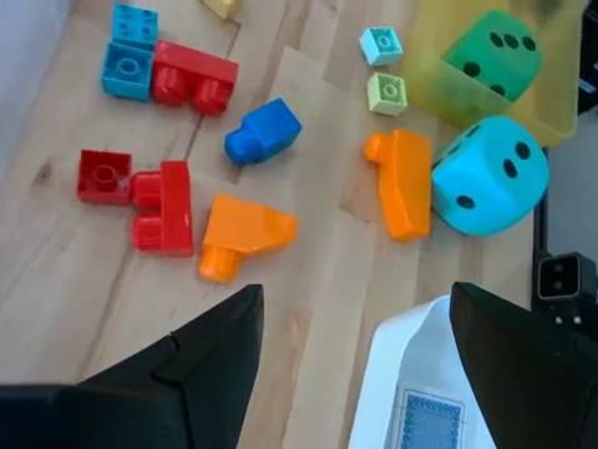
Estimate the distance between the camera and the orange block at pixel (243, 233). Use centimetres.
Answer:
29.0 centimeters
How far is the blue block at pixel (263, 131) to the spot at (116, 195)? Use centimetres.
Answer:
11.6 centimeters
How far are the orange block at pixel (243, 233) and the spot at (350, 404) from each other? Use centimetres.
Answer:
15.8 centimeters
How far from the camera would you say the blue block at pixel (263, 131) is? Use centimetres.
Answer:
31.9 centimeters
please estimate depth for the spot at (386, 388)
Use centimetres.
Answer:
28.0 centimeters
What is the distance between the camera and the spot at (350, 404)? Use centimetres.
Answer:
31.2 centimeters
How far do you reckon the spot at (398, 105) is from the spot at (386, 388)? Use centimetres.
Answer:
25.8 centimeters
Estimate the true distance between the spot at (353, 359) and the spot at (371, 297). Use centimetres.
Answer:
5.4 centimeters
